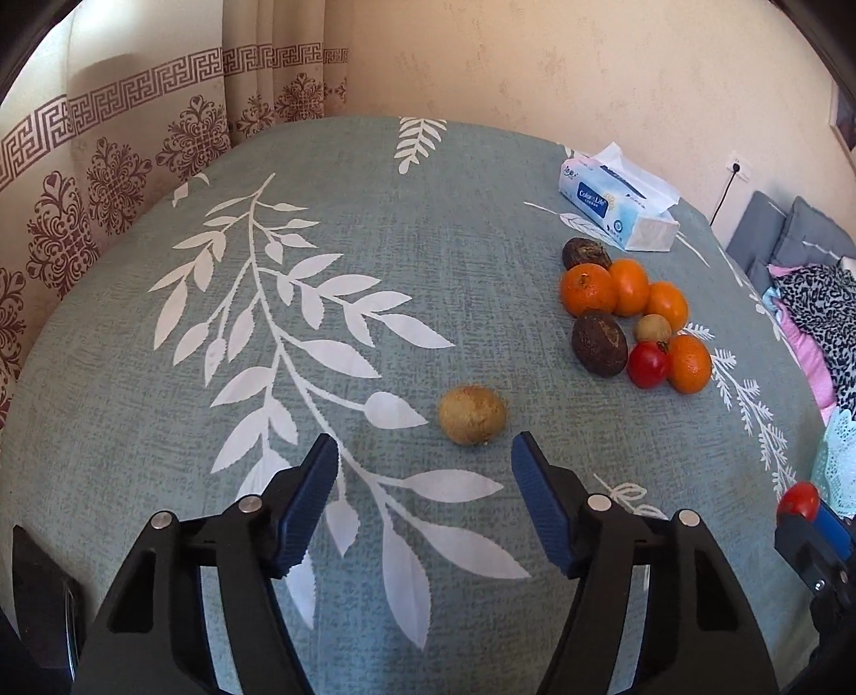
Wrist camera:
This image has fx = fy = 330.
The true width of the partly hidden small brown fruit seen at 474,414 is 1.1 inches.
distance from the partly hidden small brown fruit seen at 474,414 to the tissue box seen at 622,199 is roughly 10.8 inches
